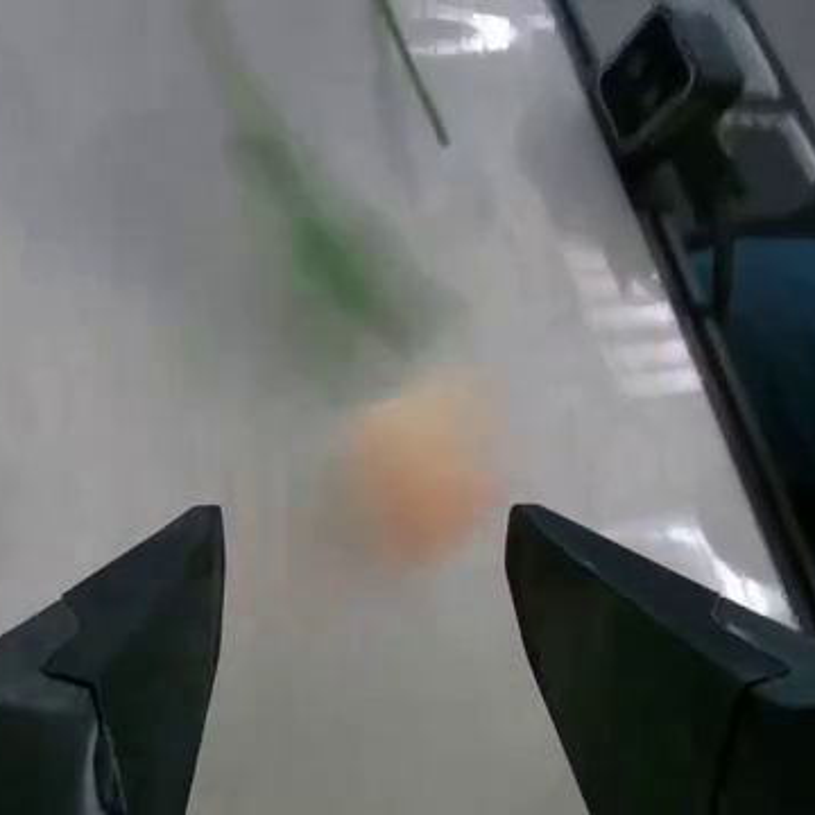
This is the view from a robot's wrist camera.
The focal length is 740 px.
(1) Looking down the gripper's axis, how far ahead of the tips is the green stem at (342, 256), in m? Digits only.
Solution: 0.175
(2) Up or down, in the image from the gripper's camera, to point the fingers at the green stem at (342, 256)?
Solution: up
